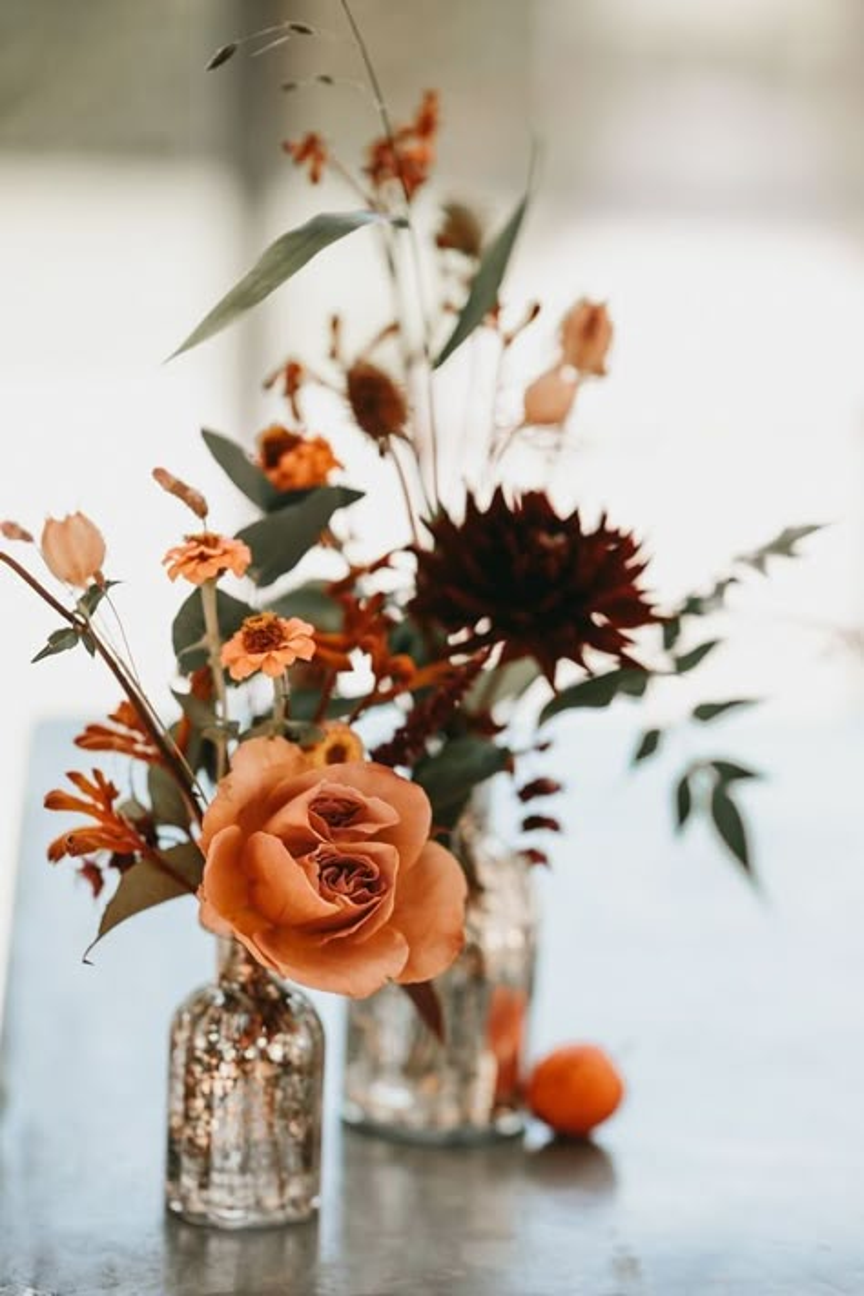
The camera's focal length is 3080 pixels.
Query: How far should the jaws open to grab the orange flower at pixel [330, 872]? Use a full sentence.
Result: The span of the orange flower at pixel [330, 872] from edge to edge is 0.077m.
Query: How far should the jaws open to grab the small orange fruit at pixel [575, 1089]? Use a full sentence.
Result: The span of the small orange fruit at pixel [575, 1089] from edge to edge is 0.038m.
Query: How far should the jaws open to grab the textured glass bud vase at pixel [471, 1016]? Use a full sentence.
Result: The span of the textured glass bud vase at pixel [471, 1016] from edge to edge is 0.070m.
Query: Give me a length estimate for the eucalyptus leaf at pixel [277, 268]. Use a full sentence.
Result: Taking its longest dimension, the eucalyptus leaf at pixel [277, 268] measures about 0.087m.
